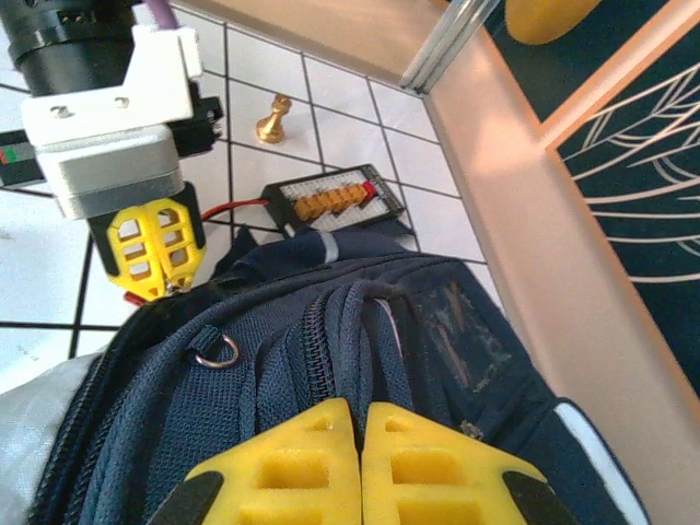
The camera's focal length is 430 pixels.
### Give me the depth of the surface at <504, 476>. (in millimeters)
Roughly 61 millimeters.

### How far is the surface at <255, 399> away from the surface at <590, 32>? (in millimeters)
Somewhere around 550 millimeters.

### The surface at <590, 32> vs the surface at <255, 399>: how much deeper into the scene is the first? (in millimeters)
357 millimeters, approximately.

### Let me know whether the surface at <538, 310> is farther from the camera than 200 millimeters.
yep

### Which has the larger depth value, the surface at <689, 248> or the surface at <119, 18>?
The surface at <689, 248> is the farther one.

